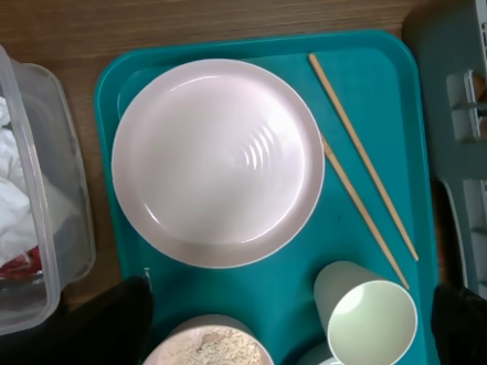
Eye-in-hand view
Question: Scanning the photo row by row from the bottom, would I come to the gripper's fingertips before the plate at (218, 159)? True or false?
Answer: true

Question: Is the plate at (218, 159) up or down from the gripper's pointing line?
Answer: down

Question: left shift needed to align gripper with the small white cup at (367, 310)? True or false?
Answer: false

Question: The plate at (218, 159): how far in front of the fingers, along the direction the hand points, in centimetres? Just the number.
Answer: 23

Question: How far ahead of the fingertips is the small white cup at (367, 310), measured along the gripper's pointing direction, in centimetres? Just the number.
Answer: 16

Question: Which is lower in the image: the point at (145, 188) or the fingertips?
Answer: the fingertips

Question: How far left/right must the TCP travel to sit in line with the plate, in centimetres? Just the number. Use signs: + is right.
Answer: -7

